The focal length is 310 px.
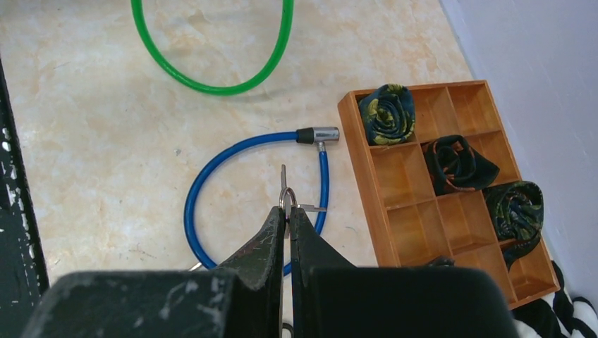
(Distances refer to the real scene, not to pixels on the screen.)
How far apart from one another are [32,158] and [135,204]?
0.125 metres

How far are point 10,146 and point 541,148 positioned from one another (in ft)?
2.550

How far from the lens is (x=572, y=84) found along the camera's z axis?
45.9cm

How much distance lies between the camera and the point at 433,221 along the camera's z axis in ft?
1.438

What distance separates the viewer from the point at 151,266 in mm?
360

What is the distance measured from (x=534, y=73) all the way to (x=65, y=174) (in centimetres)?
70.7

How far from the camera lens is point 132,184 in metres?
0.375

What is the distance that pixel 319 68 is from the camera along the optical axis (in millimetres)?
484

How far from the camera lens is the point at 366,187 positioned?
43.3cm

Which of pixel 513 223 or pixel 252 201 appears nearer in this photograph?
pixel 252 201

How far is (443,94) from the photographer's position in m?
0.489

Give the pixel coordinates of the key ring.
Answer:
[284, 193]

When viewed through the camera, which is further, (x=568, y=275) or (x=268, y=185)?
(x=568, y=275)

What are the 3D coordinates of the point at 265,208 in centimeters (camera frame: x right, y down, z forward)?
(-4.5, 5.1, 41.1)

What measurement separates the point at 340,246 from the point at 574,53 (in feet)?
1.472

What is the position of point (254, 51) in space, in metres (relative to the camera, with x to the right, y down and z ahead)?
(-0.068, -0.180, 0.459)

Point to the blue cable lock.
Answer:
[264, 139]

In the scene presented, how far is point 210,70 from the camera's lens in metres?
0.434

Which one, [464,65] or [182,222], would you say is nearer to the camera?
[182,222]
